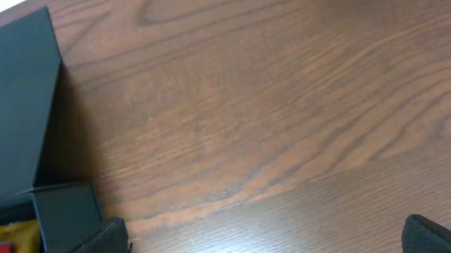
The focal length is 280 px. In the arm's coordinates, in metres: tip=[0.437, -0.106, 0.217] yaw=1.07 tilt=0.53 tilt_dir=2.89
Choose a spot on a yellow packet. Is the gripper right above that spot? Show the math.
Yellow packet: pixel (20, 234)
Going straight down, the gripper lands at: (290, 181)
Offset right in the picture ≈ -0.332 m
Offset up in the picture ≈ -0.069 m
Picture right, in the arm's axes = (cos(yaw), sin(yaw)) = (cos(1.07), sin(1.07)) = (0.480, 0.877)
Picture up, in the arm's axes = (-sin(yaw), cos(yaw)) = (-0.877, 0.480)
Move = offset right × picture right + offset up × picture up = -0.332 × (0.480, 0.877) + (-0.069) × (-0.877, 0.480) = (-0.099, -0.324) m
Target = tip + move = (0.437, -0.106) + (-0.099, -0.324) = (0.338, -0.430) m
Distance to move = √((-0.099)² + (-0.324)²) = 0.339 m
Lined up (within 0.02 m)? 0.339 ≥ 0.02, so no
